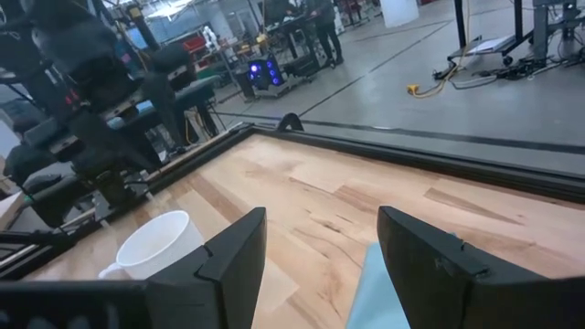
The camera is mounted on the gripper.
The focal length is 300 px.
Is it more than 0.9 m from the camera to the surface at 327,213? Return a boolean. Answer: False
The surface at 569,81 is how far from the camera (m)? No need to be exact. Answer: That's 2.1 m.
Which has the larger depth value, the surface at 467,88 or the surface at 281,112? Answer: The surface at 281,112 is deeper.
I'm wondering how far the surface at 467,88 is from the surface at 569,81. (in m) No need to be exact. Answer: That's roughly 0.7 m.
What's the straight distance from the surface at 526,271 over to the surface at 502,52 (m)? No need to be exact. Answer: Around 3.5 m, point to point.
In three-dimensional space, how far apart are the surface at 327,213 and the surface at 175,274 (m)? No need to be exact. Answer: 0.4 m or so.
Depth reading at the surface at 502,52 (m)? No need to be exact. Answer: 2.7 m or so.
does the surface at 175,274 sit further than 0.085 m away from the lens
Return a boolean. Answer: False
